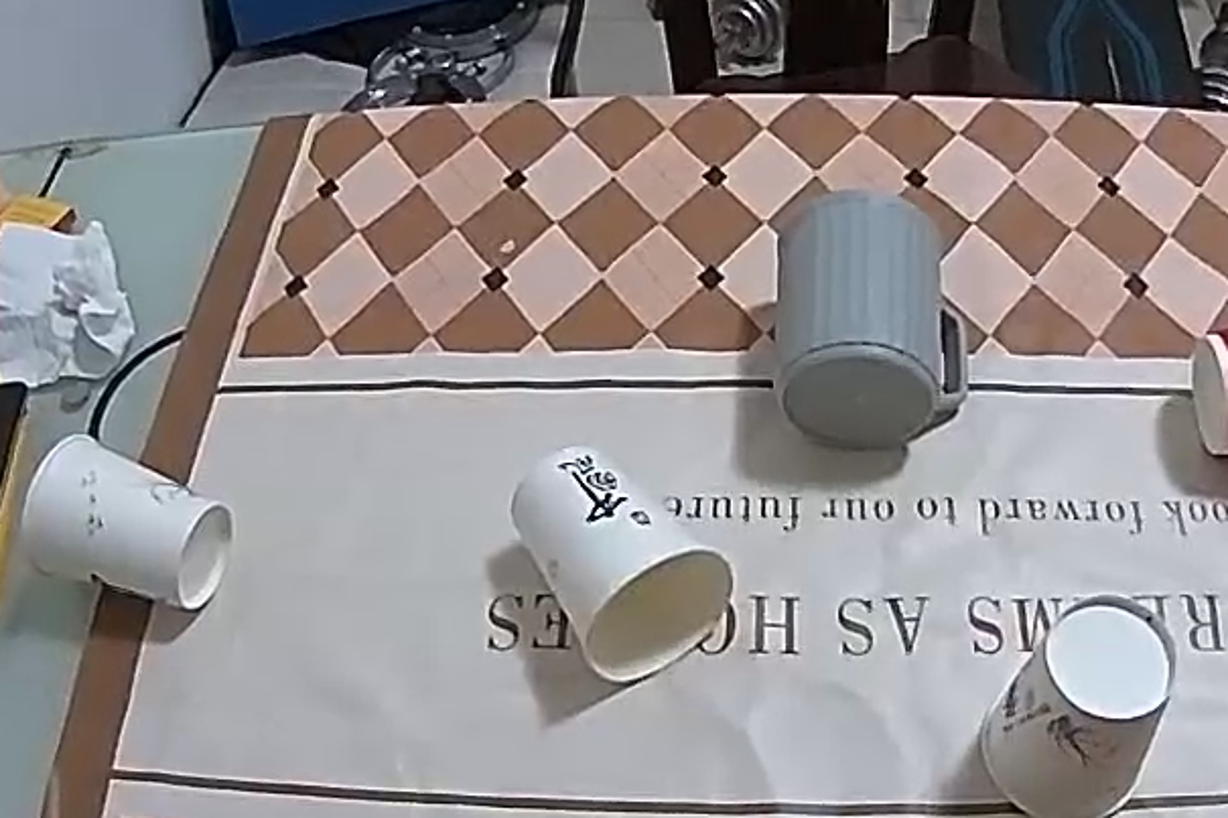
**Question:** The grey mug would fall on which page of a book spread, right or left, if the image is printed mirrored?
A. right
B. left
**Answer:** B

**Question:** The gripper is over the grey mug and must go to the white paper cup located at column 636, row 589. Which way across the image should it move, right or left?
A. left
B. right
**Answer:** A

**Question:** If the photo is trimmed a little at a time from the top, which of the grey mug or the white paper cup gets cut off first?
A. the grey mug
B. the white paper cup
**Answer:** A

